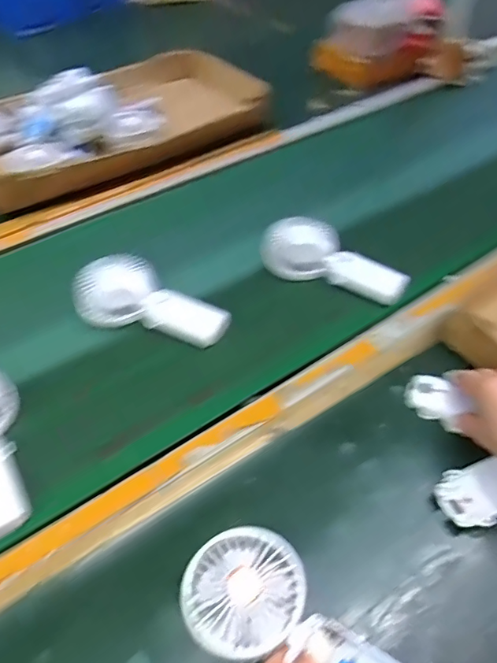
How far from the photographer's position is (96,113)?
88.7 centimetres

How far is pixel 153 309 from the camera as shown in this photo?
59.2 centimetres

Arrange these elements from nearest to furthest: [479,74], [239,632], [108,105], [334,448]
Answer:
[239,632] → [334,448] → [108,105] → [479,74]

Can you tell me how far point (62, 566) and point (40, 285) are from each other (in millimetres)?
580

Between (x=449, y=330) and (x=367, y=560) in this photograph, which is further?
(x=449, y=330)

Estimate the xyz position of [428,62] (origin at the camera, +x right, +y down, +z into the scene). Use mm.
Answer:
(405, -604, 1126)

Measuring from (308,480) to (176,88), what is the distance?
3.257ft

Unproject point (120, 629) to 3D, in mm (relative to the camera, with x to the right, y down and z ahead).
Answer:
(-99, 233, 391)

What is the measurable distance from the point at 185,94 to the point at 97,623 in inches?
42.41

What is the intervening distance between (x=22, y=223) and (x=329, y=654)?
73.6 centimetres

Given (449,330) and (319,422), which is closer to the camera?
(319,422)

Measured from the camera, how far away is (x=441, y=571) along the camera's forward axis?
412 mm

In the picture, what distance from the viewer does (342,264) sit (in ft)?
2.118

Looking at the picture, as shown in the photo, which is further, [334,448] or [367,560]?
[334,448]

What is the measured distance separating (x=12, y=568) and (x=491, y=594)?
1.298 feet

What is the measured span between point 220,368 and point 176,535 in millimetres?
246

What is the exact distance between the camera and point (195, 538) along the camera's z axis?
0.440 metres

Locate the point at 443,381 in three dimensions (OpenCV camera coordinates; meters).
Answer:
(0.206, 0.053, 0.522)

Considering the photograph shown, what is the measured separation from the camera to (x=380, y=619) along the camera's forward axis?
1.288 feet

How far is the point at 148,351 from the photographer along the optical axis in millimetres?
650

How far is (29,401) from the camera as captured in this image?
2.010 ft

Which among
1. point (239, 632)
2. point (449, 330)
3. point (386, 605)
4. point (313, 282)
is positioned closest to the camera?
point (239, 632)

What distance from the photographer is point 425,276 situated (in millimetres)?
1081
